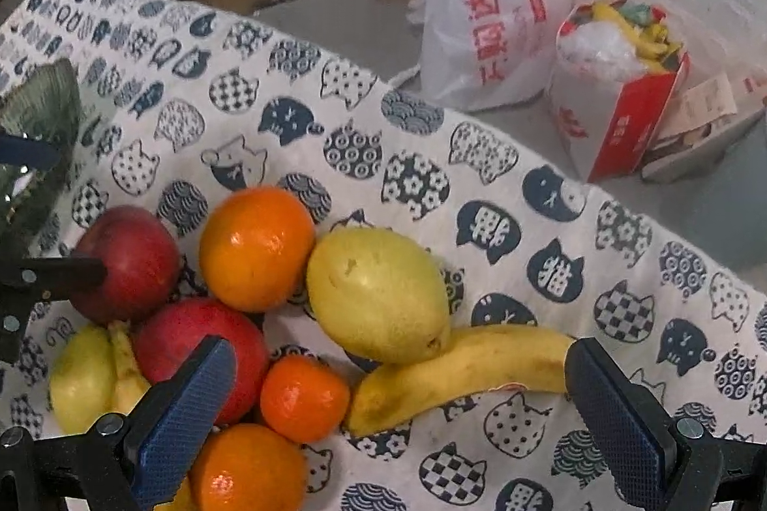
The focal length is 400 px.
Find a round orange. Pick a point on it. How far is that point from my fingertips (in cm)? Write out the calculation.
Where the fingertips would meet: pixel (402, 340), depth ≈ 12.9 cm
Round orange: pixel (257, 248), depth ≈ 18.3 cm
Forward = object depth - fingertip depth = 18.3 - 12.9 = 5.4 cm
Right of the fingertips ≈ -6.8 cm
Down from the fingertips ≈ -2.8 cm
Straight-line distance = sqrt(forward^2 + right^2 + down^2) = sqrt(5.4^2 + (-6.8)^2 + (-2.8)^2) = 9.1 cm
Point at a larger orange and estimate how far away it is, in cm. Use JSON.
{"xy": [248, 480], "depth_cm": 15.1}
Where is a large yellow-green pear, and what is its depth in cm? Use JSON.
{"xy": [378, 294], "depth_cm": 17.5}
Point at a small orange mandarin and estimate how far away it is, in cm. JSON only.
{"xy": [304, 398], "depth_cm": 18.1}
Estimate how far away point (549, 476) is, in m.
0.196
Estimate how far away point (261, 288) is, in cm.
18.7
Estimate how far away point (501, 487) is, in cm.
19.5
